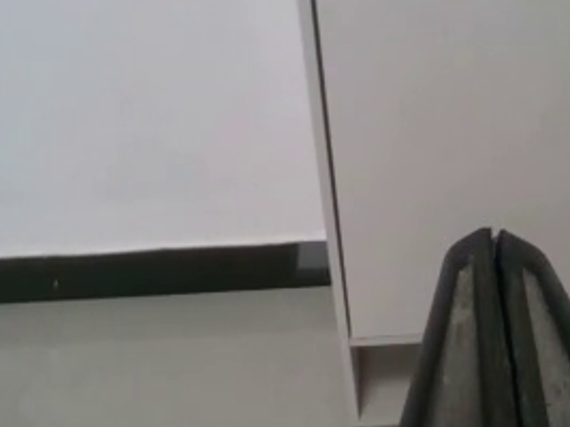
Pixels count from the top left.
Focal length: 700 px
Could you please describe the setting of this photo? It looks like an indoor space with plain, pale surfaces.
How far is the point @ column 483, row 84 from where the picture was taken (m)? Around 0.484 m.
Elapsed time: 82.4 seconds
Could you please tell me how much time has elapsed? The elapsed time is 82.4 seconds.
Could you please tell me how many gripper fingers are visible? Two fingers
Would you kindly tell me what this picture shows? The picture shows pale, flat panels and a dark horizontal band, with the dark, tapered fingers of a gripper at the lower right.
